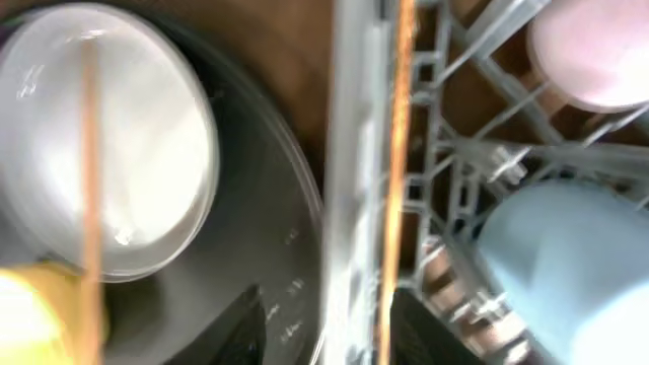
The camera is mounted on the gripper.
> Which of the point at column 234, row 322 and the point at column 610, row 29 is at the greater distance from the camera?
point at column 610, row 29
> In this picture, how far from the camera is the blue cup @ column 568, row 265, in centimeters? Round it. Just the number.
11
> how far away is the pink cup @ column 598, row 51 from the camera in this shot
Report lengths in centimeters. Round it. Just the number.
13
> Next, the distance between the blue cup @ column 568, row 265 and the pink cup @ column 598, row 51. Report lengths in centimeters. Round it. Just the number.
8
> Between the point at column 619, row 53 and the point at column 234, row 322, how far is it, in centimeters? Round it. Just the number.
16
